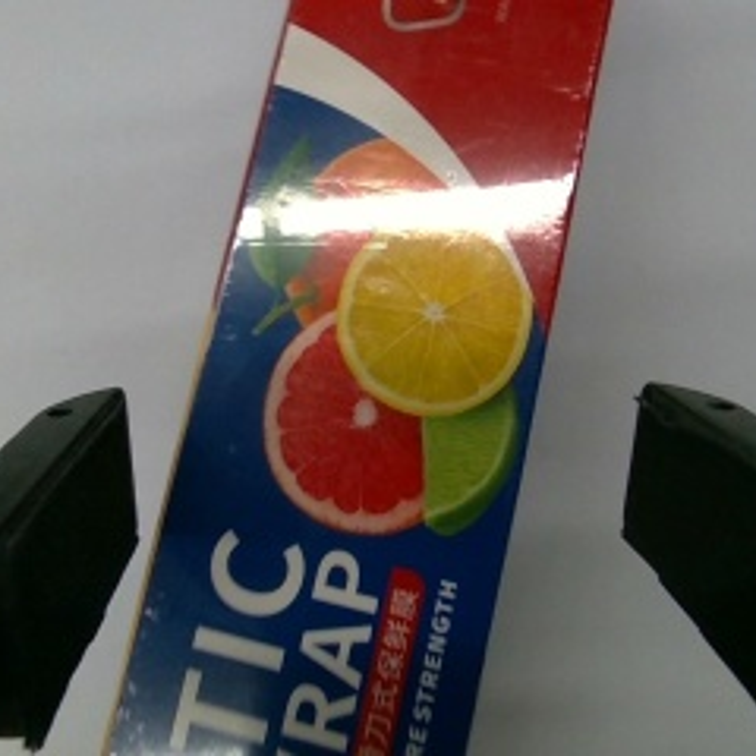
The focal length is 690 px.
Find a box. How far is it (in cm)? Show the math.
Location: (398, 392)
Endpoints: (208, 345), (532, 412)
Apparent size = sqrt((532 - 208)^2 + (412 - 345)^2) = 331 px
Real size ≈ 5.0 cm
Distance = focal length * real size / apparent size = 690 * 5.0 / 331 = 10.4 cm
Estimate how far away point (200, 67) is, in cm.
17.2
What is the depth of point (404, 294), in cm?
10.5
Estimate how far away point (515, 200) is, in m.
0.105
